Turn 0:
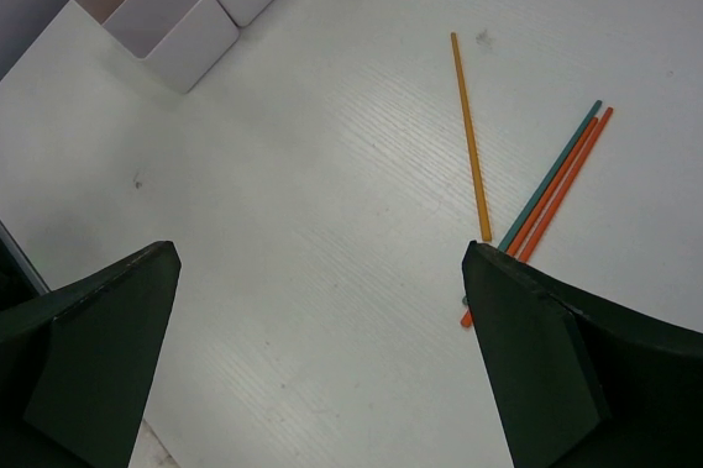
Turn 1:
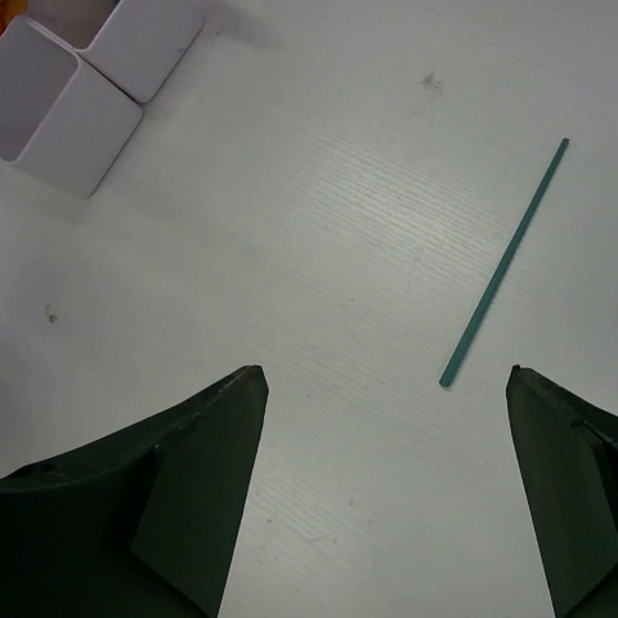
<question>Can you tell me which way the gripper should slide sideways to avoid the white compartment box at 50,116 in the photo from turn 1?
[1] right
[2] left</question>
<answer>1</answer>
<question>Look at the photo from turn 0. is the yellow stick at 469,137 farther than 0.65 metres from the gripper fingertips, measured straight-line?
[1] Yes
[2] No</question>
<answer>2</answer>
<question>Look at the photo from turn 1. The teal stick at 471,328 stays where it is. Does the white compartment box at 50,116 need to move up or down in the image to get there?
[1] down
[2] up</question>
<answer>1</answer>
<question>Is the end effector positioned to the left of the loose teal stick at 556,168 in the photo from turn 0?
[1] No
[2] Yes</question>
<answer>2</answer>
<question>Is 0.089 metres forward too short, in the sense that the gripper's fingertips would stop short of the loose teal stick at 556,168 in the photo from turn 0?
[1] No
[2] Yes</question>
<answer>2</answer>
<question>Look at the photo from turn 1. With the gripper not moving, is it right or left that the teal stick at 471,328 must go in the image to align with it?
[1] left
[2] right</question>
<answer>1</answer>
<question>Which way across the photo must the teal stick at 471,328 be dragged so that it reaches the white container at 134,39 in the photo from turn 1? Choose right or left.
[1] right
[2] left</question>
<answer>2</answer>
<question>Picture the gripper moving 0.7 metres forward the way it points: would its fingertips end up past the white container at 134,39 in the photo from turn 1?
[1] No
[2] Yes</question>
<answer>2</answer>
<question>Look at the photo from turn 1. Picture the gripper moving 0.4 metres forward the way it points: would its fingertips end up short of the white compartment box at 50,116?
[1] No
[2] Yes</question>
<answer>1</answer>
